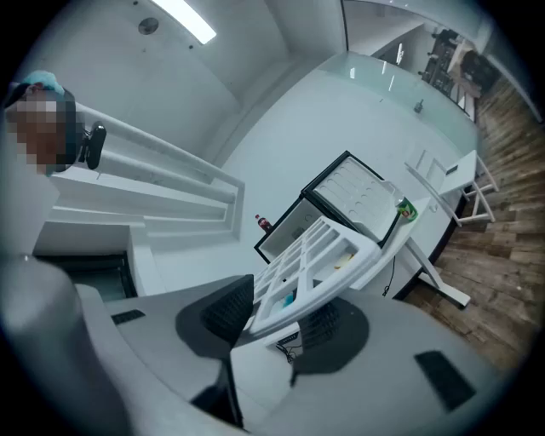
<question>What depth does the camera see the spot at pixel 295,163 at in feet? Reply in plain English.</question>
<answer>The depth of the spot at pixel 295,163 is 3.9 ft.</answer>
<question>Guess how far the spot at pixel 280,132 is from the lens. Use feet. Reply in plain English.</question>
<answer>From the lens, the spot at pixel 280,132 is about 4.3 ft away.</answer>
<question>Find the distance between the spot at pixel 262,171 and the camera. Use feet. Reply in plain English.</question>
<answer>The z-distance from the camera to the spot at pixel 262,171 is 4.4 ft.</answer>
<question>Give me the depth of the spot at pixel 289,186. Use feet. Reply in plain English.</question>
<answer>The depth of the spot at pixel 289,186 is 4.0 ft.</answer>
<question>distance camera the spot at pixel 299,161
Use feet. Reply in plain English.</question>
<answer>Seen from the camera, the spot at pixel 299,161 lies at a depth of 3.9 ft.</answer>
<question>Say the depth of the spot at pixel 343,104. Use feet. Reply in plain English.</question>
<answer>Measured from the camera, the spot at pixel 343,104 is 3.4 ft away.</answer>
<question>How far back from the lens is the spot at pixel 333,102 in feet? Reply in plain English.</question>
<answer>The spot at pixel 333,102 is at a depth of 3.5 ft.</answer>
